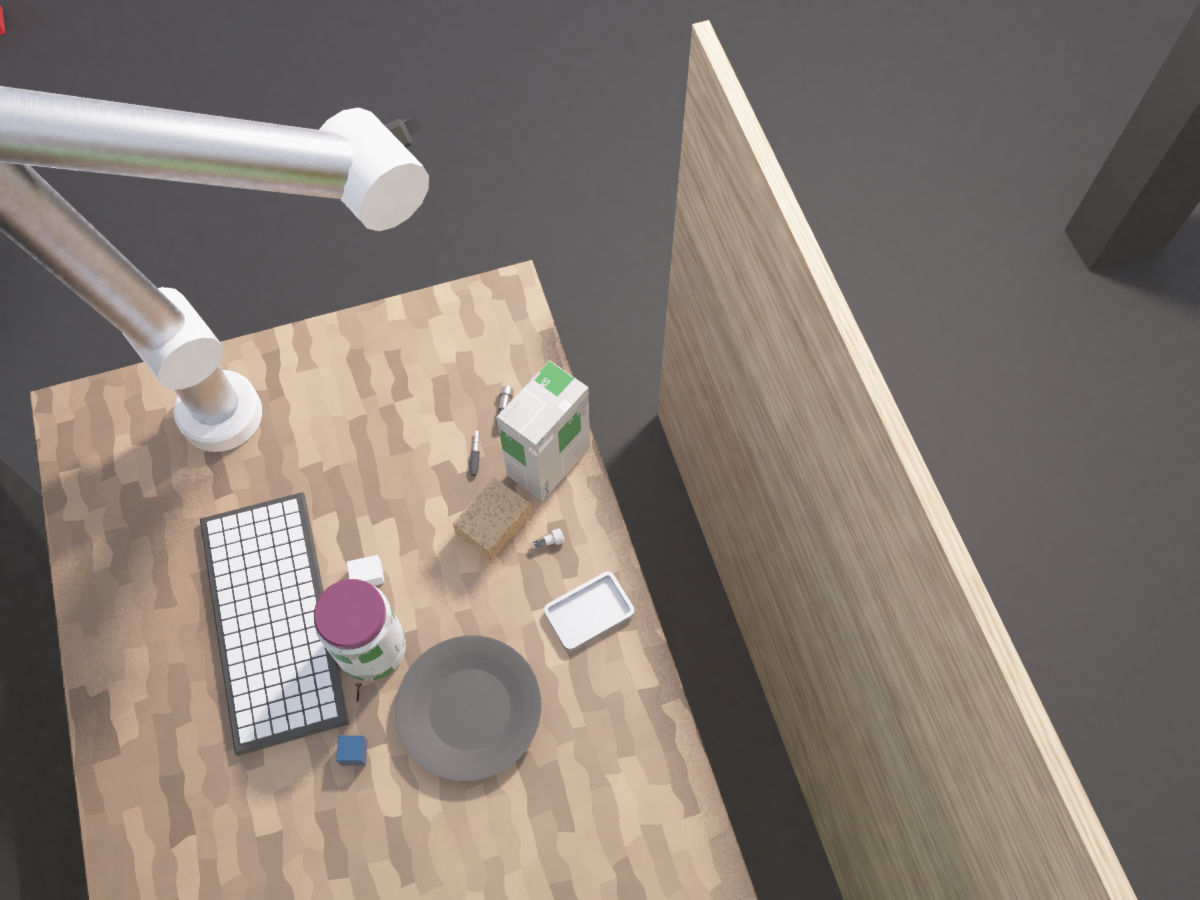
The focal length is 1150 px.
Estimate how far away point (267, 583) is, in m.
1.39
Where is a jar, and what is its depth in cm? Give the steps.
Location: (359, 629)
Opposite edges: (329, 652), (390, 606)
Span in the image = √((390 − 329)² + (652 − 606)²) = 76 px
Physical span ≈ 8.3 cm
Depth = focal length × physical span ÷ span in the image = 1150 × 8.3 ÷ 76 = 125.6 cm
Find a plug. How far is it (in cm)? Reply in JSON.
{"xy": [475, 456], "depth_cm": 146.8}
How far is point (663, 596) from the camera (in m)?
2.04
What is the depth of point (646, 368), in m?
2.24
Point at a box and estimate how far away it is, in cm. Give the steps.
Location: (492, 518)
Opposite edges: (470, 543), (514, 492)
Span in the image = √((514 − 470)² + (543 − 492)²) = 67 px
Physical span ≈ 8.4 cm
Depth = focal length × physical span ÷ span in the image = 1150 × 8.4 ÷ 67 = 144.2 cm
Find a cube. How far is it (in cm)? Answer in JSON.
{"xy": [352, 750], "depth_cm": 129.0}
